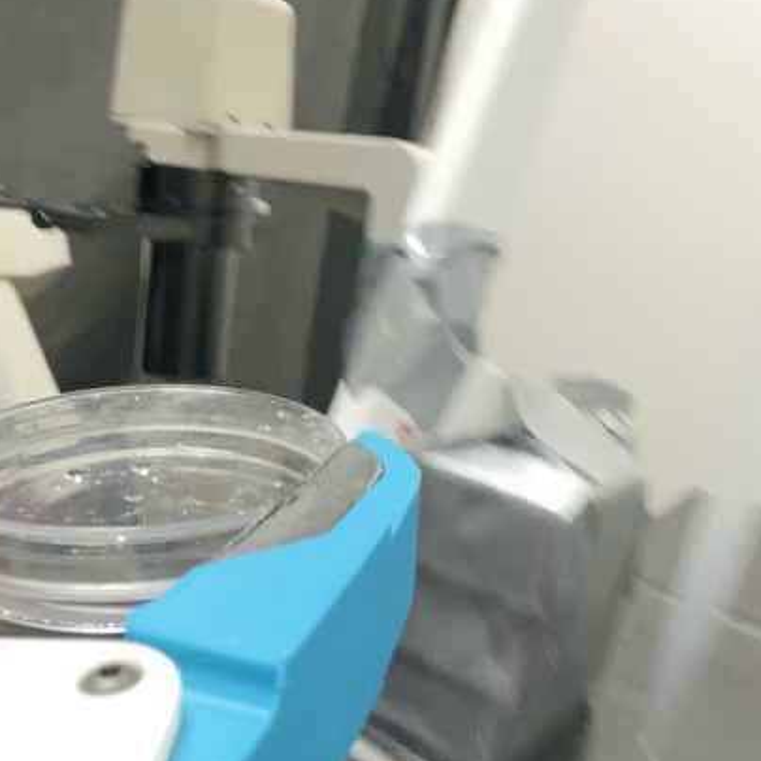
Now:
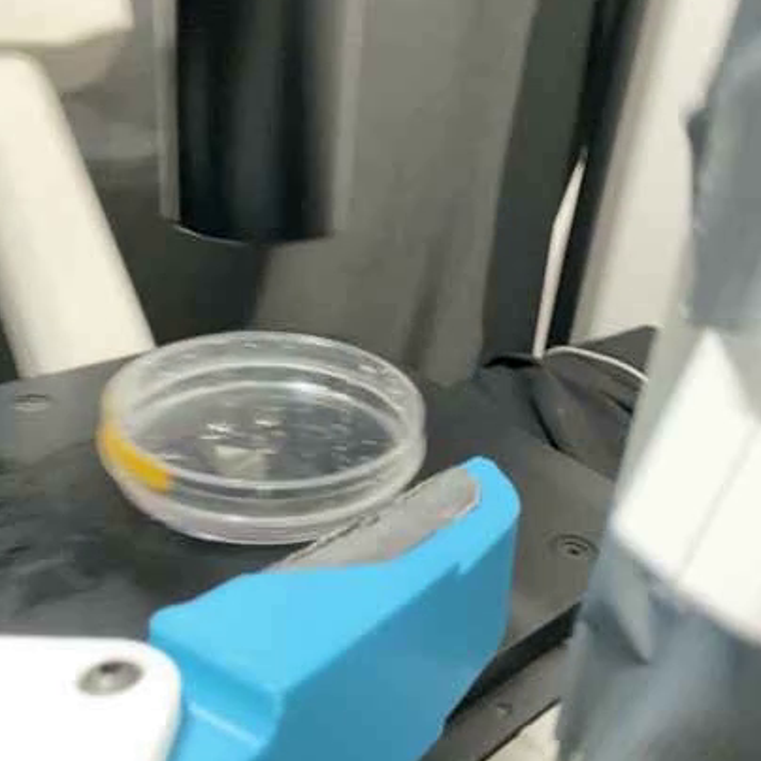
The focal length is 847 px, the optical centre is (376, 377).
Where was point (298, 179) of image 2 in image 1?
[203, 354]
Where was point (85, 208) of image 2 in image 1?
[46, 372]
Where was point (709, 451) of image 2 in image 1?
[341, 413]
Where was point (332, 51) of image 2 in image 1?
[220, 300]
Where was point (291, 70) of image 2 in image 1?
[203, 307]
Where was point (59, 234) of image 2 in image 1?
[32, 387]
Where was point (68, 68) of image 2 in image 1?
[29, 288]
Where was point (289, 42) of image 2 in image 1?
[202, 296]
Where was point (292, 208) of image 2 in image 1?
[200, 367]
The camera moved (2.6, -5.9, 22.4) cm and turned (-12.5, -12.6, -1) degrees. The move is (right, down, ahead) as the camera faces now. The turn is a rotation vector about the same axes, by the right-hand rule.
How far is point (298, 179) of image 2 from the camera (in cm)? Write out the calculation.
In image 1: (203, 354)
Lens distortion: small
Without the rotation = (203, 354) rotated by (12.5, 12.6, 1) degrees = (392, 165)
Parallax in x = 392 - 298 = 94 px
Pixels from centre = 392 - 376 = 16 px
Depth = (focal length × move right - pixels from centre × move ahead) / parallax = (847 × 2.6 - 16 × 22.4) / 94 = (2202.2 - 358.4) / 94 = 1843.8 / 94 = 19.6 cm
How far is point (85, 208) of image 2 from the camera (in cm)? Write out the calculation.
In image 1: (46, 372)
Lens distortion: small
Without the rotation = (46, 372) rotated by (12.5, 12.6, 1) degrees = (243, 185)
Parallax in x = 243 - 85 = 158 px
Pixels from centre = 243 - 376 = -133 px
Depth = (focal length × move right - pixels from centre × move ahead) / parallax = (847 × 2.6 - (-133) × 22.4) / 158 = (2202.2 - (-2979.2)) / 158 = 5181.4 / 158 = 32.8 cm
